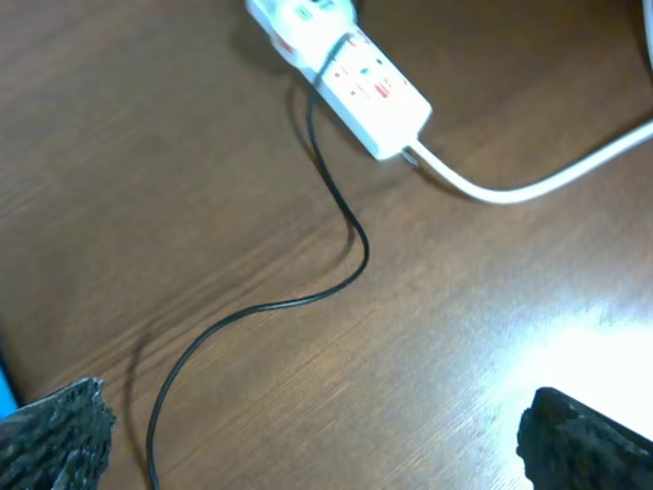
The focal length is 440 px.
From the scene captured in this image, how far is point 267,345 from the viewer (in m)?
0.343

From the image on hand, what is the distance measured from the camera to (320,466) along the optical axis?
32.1 centimetres

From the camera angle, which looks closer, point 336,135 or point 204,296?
point 204,296

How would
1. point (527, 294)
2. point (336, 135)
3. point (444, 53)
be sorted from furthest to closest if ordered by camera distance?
point (444, 53) → point (336, 135) → point (527, 294)

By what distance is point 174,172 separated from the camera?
1.239 feet

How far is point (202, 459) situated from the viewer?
0.317 metres

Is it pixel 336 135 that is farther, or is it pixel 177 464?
pixel 336 135

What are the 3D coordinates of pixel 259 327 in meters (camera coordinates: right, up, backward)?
(-0.053, -0.064, -0.346)

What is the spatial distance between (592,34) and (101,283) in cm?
51.9

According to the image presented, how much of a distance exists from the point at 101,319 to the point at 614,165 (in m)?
0.463

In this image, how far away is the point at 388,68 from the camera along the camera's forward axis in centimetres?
39.1

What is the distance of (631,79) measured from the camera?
0.433m

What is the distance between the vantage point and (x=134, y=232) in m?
0.361

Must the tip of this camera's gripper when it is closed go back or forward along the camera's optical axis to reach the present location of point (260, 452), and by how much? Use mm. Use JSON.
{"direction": "forward", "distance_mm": 226}

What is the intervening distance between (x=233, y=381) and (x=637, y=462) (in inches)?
11.88

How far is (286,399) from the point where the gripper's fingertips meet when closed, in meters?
0.253

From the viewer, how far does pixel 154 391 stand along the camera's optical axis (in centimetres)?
32.8

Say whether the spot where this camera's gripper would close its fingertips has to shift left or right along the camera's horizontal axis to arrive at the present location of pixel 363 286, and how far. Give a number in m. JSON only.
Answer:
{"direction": "right", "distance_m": 0.032}

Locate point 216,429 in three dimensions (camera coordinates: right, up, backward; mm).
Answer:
(-81, -136, -324)

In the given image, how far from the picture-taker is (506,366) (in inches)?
13.77

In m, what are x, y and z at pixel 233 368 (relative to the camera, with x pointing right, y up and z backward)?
(-0.071, -0.094, -0.336)

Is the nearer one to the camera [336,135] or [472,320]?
[472,320]

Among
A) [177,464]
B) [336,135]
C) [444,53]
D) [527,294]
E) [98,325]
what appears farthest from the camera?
[444,53]

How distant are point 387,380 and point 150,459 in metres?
0.182

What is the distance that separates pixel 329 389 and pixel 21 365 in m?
0.234

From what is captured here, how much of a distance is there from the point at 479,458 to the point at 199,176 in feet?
1.037

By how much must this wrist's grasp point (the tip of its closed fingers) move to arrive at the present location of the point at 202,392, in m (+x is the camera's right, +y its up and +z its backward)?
(-0.092, -0.076, -0.235)
